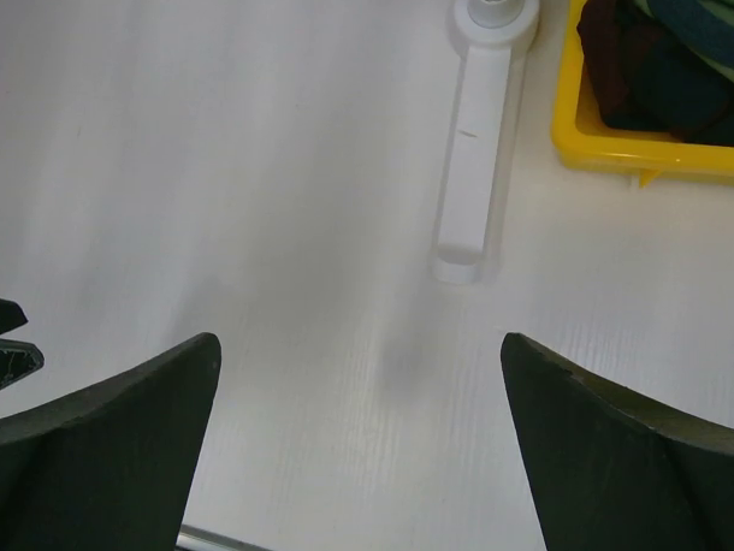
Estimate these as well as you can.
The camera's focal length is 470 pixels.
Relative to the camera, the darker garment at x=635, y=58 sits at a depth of 25.6 cm.
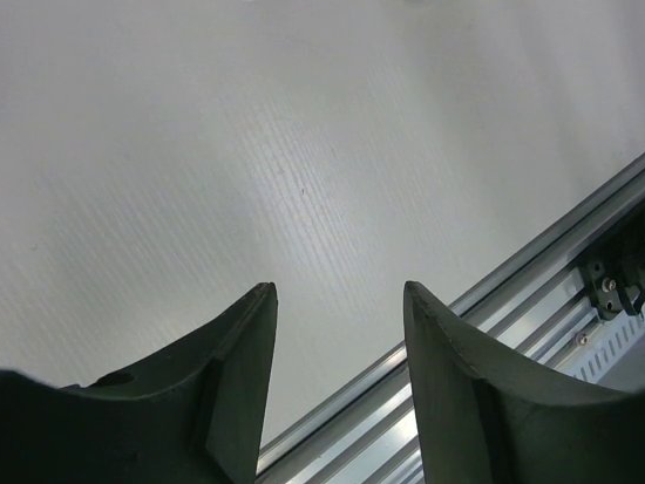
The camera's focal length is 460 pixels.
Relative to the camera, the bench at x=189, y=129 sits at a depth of 24.8 cm.
